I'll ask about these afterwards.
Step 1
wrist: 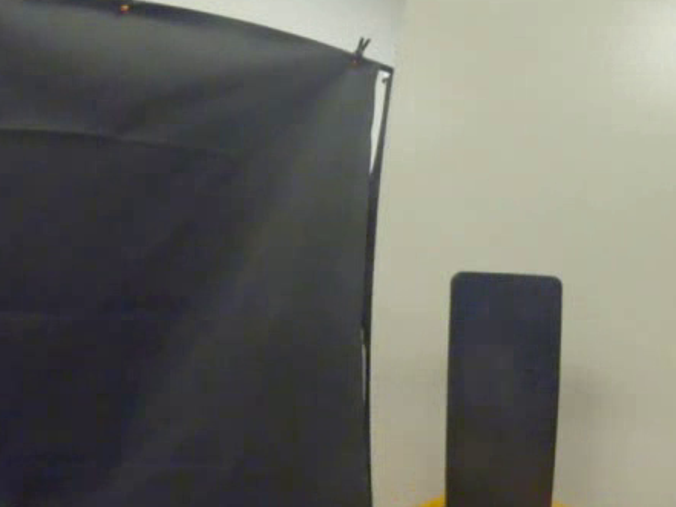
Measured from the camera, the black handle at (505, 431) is 125 millimetres away.
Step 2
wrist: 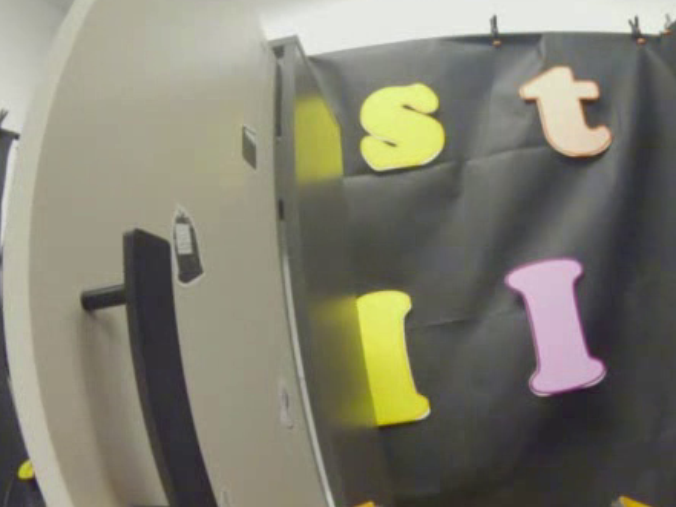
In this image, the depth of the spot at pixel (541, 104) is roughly 682 millimetres.
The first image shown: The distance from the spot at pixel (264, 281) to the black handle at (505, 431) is 700 millimetres.
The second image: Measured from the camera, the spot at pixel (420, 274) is 665 millimetres away.
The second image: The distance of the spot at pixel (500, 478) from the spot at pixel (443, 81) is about 693 millimetres.
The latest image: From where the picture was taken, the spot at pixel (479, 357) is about 614 millimetres away.
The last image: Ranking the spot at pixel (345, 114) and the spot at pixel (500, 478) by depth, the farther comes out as the spot at pixel (345, 114).
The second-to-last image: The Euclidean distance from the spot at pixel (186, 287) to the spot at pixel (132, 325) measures 109 millimetres.
